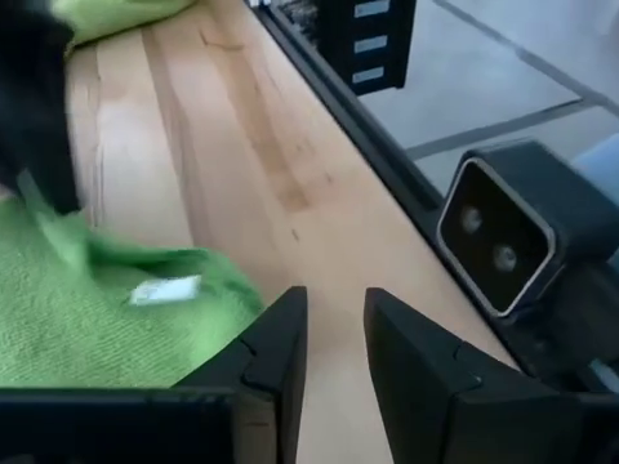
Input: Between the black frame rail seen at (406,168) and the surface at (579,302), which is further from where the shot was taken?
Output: The black frame rail seen at (406,168).
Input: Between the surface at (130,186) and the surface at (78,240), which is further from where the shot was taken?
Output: The surface at (130,186).
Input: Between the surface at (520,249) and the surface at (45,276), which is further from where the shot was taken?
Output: The surface at (45,276).
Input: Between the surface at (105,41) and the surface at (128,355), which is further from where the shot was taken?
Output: The surface at (105,41).
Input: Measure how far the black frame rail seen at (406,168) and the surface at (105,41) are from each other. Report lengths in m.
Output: ~0.278 metres.
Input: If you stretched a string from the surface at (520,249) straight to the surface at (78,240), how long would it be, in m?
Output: ~0.174 metres.
